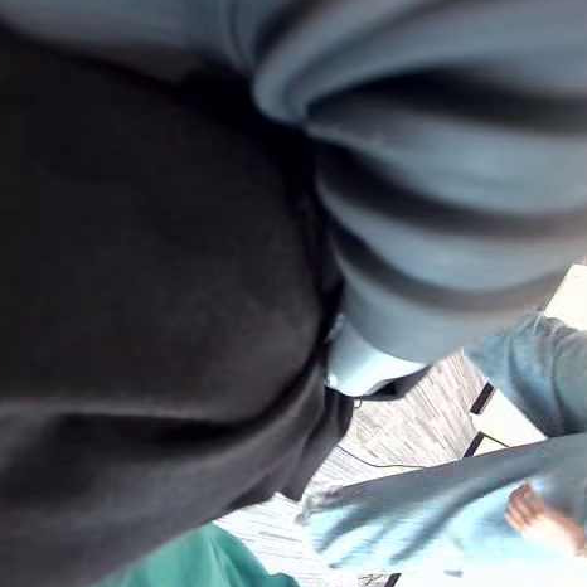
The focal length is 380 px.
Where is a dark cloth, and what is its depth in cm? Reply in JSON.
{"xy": [92, 307], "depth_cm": 6.5}
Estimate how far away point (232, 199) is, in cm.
7.7
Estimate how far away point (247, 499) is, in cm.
10.2
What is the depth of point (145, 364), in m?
0.068
